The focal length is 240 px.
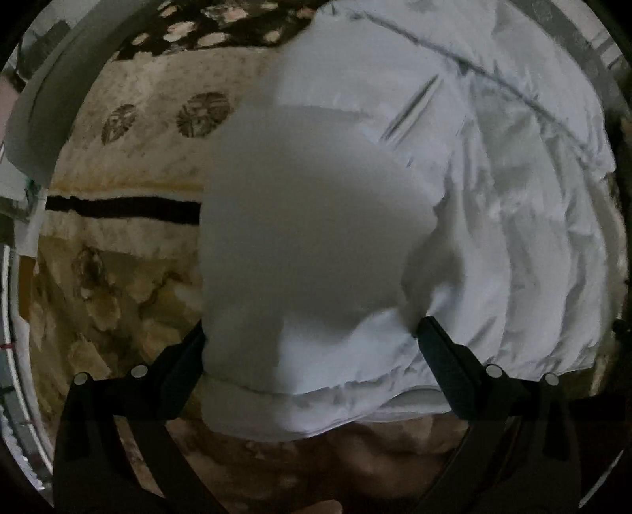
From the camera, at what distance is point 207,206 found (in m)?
0.11

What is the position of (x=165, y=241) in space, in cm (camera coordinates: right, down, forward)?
(-9.6, -0.8, 13.5)

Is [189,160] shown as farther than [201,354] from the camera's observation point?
Yes

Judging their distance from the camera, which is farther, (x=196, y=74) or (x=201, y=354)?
(x=196, y=74)

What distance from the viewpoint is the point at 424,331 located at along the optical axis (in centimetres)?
10.3

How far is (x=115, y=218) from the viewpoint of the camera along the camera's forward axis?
13.0 cm

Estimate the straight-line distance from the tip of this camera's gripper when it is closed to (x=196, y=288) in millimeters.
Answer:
76

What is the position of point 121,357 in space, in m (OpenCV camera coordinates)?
(-0.148, 0.078, 0.130)

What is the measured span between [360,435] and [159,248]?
19.7cm

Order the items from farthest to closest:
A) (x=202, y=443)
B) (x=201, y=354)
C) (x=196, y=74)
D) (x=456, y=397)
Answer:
1. (x=196, y=74)
2. (x=202, y=443)
3. (x=201, y=354)
4. (x=456, y=397)

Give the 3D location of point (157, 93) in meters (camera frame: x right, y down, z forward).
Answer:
(-0.139, -0.140, 0.146)

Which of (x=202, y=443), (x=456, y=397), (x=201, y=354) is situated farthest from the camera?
(x=202, y=443)

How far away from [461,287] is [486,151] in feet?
0.44

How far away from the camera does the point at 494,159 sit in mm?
162

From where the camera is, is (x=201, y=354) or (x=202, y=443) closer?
(x=201, y=354)

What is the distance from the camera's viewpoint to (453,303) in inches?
4.73

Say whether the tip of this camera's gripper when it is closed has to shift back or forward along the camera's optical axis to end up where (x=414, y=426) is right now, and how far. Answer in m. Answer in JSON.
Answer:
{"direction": "forward", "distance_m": 0.024}

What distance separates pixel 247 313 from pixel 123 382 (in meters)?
0.06

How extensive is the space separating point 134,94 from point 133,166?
0.286 ft

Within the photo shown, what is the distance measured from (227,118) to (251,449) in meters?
0.25

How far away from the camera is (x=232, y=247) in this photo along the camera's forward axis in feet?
0.34

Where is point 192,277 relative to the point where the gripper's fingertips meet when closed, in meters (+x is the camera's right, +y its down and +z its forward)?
(-0.076, -0.020, 0.009)

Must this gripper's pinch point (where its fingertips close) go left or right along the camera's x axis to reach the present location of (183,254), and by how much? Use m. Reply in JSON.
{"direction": "left", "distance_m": 0.083}

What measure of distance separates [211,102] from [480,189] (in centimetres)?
21.7

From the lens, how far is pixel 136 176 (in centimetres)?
13.7

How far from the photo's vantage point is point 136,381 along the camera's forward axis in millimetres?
57

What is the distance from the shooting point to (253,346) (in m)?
0.09
